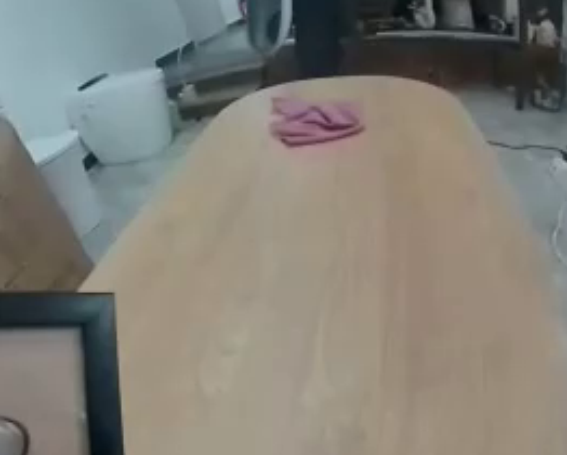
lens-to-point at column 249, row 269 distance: 33 centimetres
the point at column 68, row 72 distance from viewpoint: 175 centimetres
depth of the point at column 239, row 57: 258 centimetres
